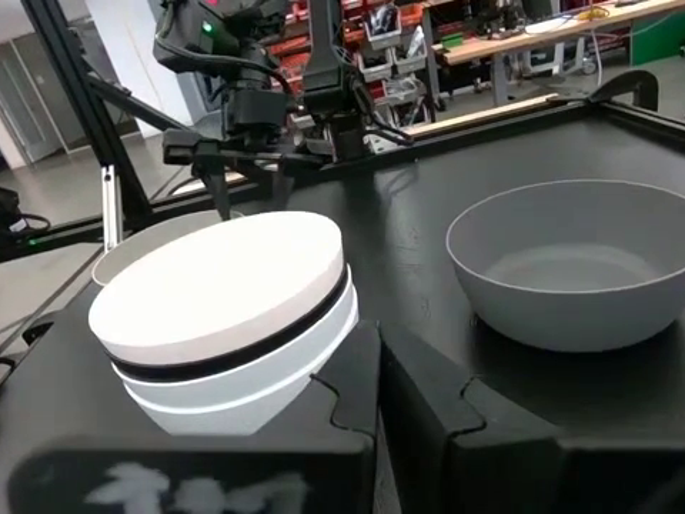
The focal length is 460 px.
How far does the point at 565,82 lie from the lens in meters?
3.17

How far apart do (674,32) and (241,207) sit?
13.703 ft

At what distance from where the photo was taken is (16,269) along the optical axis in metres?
3.17

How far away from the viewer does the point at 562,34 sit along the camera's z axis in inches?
79.39

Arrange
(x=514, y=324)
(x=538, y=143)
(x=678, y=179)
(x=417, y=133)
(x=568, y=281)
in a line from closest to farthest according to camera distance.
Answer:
(x=514, y=324) < (x=568, y=281) < (x=678, y=179) < (x=538, y=143) < (x=417, y=133)

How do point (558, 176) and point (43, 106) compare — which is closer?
point (558, 176)

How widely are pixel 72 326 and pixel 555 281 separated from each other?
46.6 centimetres

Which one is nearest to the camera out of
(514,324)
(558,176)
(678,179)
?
(514,324)

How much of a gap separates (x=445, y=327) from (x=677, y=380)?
0.14m

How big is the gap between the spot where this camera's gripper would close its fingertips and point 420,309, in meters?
0.27

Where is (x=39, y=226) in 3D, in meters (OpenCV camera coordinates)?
(-0.522, -0.053, 0.775)

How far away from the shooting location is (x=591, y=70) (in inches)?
126.71

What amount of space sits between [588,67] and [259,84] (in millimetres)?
3482

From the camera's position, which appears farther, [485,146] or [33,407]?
[485,146]

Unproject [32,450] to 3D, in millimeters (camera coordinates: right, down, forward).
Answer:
(-226, 141, 327)

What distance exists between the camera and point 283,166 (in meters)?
0.51

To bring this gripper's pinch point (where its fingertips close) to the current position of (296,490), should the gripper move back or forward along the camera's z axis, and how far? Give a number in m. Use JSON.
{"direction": "back", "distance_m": 0.074}

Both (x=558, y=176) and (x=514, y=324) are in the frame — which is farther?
(x=558, y=176)

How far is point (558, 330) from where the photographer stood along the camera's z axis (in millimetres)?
269

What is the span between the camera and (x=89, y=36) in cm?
418.1

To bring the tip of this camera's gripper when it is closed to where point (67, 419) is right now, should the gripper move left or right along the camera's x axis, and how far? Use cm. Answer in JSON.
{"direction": "left", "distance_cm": 22.0}

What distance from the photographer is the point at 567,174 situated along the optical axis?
1.695 feet

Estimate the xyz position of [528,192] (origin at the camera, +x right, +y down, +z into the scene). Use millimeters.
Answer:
(148, -52, 372)

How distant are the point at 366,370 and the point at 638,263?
0.33 m

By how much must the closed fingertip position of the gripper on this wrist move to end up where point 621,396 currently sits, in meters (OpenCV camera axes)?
(0.147, 0.058, 0.148)

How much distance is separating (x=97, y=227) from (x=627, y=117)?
79.3 cm

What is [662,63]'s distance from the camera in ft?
11.68
